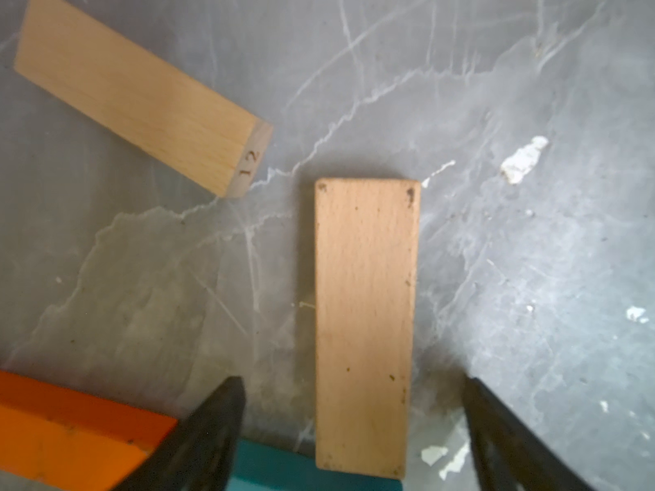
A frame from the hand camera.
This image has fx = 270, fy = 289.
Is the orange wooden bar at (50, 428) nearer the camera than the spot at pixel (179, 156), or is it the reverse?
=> The spot at pixel (179, 156).
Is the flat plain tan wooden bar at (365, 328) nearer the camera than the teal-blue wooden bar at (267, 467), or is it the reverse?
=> The flat plain tan wooden bar.
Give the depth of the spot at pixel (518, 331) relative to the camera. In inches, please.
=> 3.4 in.
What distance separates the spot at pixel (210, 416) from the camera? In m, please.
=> 0.081 m.
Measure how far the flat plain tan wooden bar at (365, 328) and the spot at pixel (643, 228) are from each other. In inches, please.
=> 3.5 in.
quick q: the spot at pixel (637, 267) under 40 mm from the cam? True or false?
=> False.
